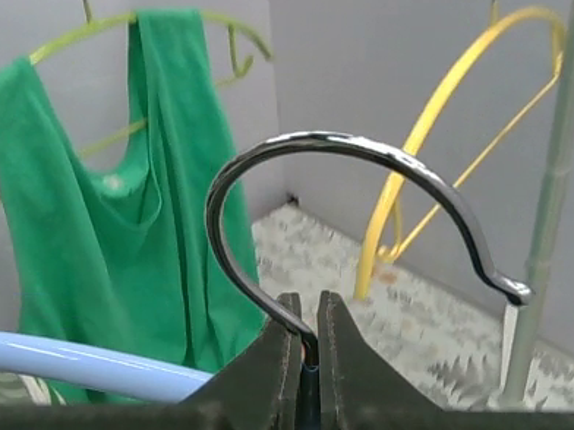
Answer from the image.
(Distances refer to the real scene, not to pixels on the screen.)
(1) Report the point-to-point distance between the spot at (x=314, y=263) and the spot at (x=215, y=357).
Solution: 0.273 m.
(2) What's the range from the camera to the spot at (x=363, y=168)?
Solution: 0.956 m.
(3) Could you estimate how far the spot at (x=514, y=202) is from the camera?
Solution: 0.767 m.
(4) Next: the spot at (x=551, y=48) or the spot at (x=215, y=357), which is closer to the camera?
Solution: The spot at (x=551, y=48).
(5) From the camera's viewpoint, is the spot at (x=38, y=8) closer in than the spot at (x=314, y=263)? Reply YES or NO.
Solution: YES.
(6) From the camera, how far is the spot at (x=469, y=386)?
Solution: 0.739 m.
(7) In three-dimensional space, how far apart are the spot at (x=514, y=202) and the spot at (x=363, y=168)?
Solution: 0.268 m.
